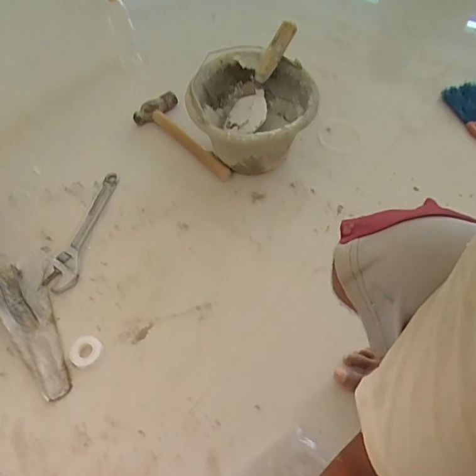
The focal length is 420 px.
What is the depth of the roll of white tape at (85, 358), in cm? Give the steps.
Edges: (69, 352), (101, 352)
Real span across the view ≈ 5.6 cm
Span in pixels = 101 − 69 = 32 px
Distance from the camera = focal length × real span ÷ span in pixels = 420 × 5.6 ÷ 32 = 73.5 cm
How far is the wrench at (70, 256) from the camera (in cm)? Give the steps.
Edges: (109, 173), (60, 293)
Real span across the view ≈ 26.7 cm
Span in pixels = √((109 − 60)² + (293 − 173)²) = 130 px
Distance from the camera = focal length × real span ÷ span in pixels = 420 × 26.7 ÷ 130 = 86.3 cm
